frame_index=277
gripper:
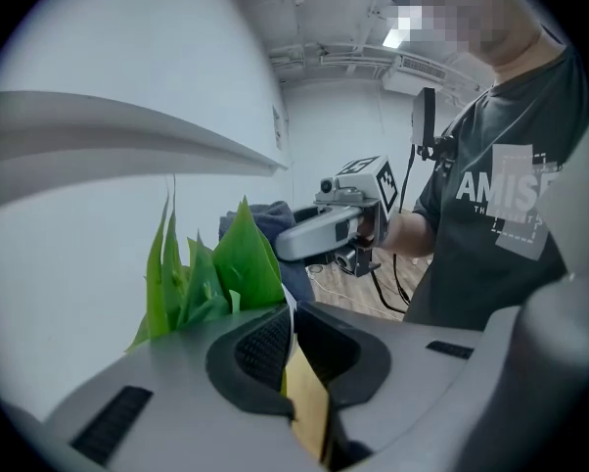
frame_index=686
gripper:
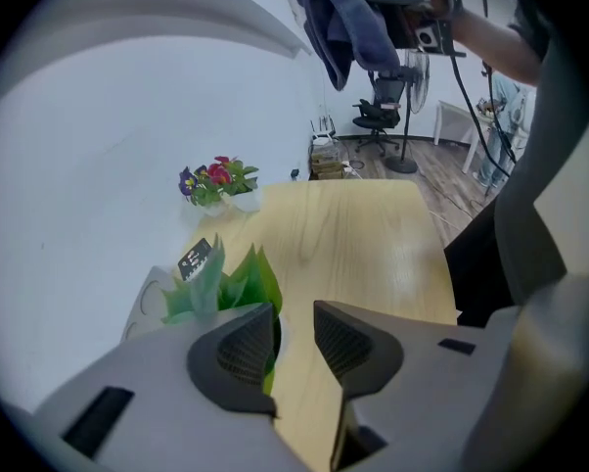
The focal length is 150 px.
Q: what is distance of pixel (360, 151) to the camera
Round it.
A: 186 cm
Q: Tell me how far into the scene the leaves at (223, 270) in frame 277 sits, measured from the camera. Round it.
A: 11 cm
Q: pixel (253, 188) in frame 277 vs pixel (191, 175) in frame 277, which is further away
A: Pixel (253, 188) in frame 277
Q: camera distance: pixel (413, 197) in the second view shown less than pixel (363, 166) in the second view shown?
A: Yes
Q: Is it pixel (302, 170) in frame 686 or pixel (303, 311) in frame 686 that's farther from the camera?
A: Pixel (302, 170) in frame 686
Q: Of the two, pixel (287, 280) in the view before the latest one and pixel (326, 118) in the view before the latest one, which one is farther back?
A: Pixel (326, 118) in the view before the latest one
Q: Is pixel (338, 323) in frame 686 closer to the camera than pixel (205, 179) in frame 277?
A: Yes
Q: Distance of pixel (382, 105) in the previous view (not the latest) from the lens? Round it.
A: 182 cm
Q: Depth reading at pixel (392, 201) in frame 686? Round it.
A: 30 cm
